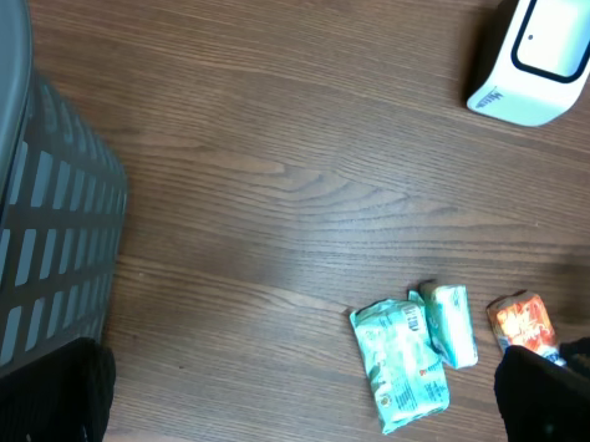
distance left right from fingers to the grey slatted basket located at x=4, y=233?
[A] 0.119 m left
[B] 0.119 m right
A
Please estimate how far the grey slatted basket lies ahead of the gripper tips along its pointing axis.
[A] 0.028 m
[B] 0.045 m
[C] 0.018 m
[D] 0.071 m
D
